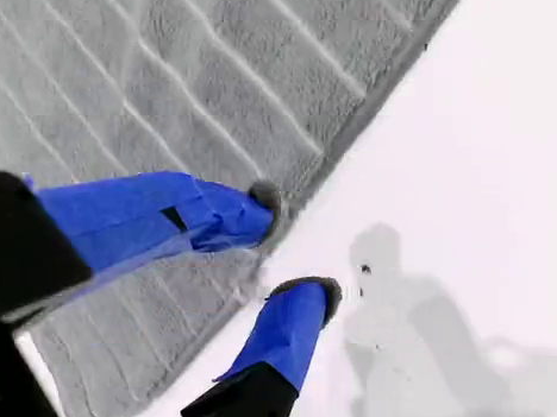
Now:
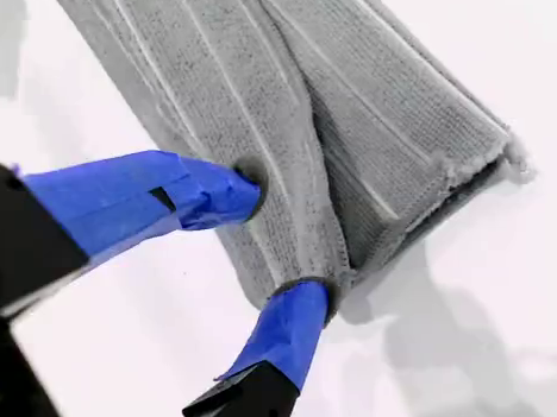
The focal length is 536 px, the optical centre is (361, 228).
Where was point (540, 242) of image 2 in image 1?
[317, 367]
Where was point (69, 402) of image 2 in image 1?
out of view
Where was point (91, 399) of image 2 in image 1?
out of view
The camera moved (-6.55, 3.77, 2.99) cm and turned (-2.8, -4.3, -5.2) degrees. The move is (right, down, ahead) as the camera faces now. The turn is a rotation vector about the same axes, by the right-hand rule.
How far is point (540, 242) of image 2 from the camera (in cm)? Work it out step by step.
Match in image 1: (317, 367)
Lens distortion: small
With the camera's turn undone = (317, 367) rotated by (2.8, 4.3, 5.2) degrees = (347, 336)
Parallax in x = 347 - 540 = -193 px
Pixels from centre = 347 - 361 = -14 px
Depth = (focal length * move right - pixels from centre * move ahead) / parallax = (536 * (-6.55) - (-14) * 2.99) / (-193) = (-3510.8 - (-41.86)) / (-193) = -3468.94 / (-193) = 18.0 cm
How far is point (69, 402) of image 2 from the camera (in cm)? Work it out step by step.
Match in image 1: out of view, so can't triangulate
Depth by eye ≈ 33.2 cm
